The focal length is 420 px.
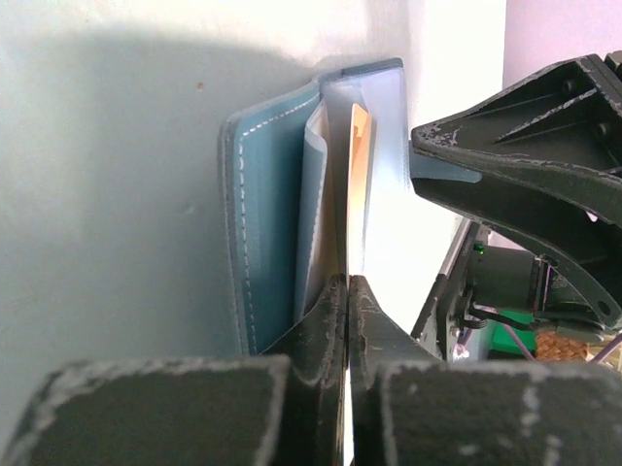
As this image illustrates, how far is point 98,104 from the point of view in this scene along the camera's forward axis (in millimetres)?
83

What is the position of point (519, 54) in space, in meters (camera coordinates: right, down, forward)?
(0.295, -0.252, 0.561)

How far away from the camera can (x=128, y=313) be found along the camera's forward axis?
0.10m

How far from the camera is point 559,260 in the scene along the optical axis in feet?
0.61

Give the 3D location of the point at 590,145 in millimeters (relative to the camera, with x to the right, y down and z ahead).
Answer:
(117, -37, 163)

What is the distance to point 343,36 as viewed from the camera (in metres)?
0.16

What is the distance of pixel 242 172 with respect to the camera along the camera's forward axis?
0.11m

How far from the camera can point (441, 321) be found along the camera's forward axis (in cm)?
34.4

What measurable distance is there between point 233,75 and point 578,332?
1.188 ft

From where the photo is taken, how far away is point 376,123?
0.17m

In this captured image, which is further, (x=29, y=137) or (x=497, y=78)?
(x=497, y=78)

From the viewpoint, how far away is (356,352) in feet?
0.27

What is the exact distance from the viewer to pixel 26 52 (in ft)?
0.24

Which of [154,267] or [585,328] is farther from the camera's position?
[585,328]

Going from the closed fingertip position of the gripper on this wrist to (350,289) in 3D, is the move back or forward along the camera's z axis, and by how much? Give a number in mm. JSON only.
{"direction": "back", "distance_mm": 23}

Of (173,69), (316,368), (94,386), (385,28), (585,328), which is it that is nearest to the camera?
(94,386)

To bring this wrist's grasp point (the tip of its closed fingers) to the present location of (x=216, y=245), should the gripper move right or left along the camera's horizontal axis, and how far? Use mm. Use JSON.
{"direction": "left", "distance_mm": 39}

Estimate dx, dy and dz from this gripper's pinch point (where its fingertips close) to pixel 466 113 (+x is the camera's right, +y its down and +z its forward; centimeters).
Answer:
(6.1, -7.5, 4.3)

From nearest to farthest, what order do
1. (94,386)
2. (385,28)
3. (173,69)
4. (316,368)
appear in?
(94,386) < (316,368) < (173,69) < (385,28)

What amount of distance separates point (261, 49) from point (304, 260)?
6.2 centimetres

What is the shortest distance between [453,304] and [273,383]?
1.154 feet

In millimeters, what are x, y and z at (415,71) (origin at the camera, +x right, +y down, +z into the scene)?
(60, -92, 233)

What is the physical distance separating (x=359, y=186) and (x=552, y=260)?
11.1cm

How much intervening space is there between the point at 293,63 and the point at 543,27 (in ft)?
1.81

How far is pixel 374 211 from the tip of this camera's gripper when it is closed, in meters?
0.06

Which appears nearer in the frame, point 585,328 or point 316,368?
point 316,368

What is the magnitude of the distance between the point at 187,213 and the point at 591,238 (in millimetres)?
179
